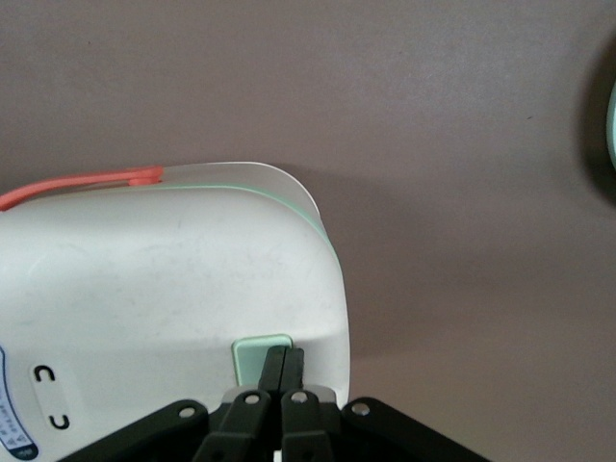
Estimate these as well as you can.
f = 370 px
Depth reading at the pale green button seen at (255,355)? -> In camera coordinates, the pale green button seen at (255,355) has a depth of 154 mm.
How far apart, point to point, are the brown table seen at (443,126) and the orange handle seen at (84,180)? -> The direct distance between the brown table seen at (443,126) and the orange handle seen at (84,180) works out to 264 mm.
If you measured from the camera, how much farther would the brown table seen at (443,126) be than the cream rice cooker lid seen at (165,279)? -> The difference in camera distance, the brown table seen at (443,126) minus the cream rice cooker lid seen at (165,279), is 166 mm.
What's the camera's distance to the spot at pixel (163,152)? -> The depth of the spot at pixel (163,152) is 305 mm.
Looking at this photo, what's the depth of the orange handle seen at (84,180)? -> From the viewpoint of this photo, the orange handle seen at (84,180) is 173 mm away.
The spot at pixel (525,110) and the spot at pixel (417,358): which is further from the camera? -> Comparing the spot at pixel (417,358) and the spot at pixel (525,110), the more distant object is the spot at pixel (417,358).
